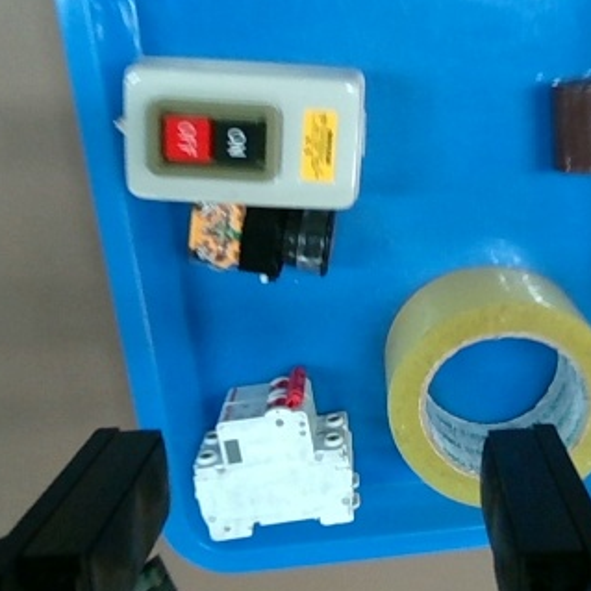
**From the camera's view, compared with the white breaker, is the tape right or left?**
Right

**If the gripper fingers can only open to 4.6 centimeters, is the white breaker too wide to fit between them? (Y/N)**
Y

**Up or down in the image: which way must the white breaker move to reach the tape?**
Up

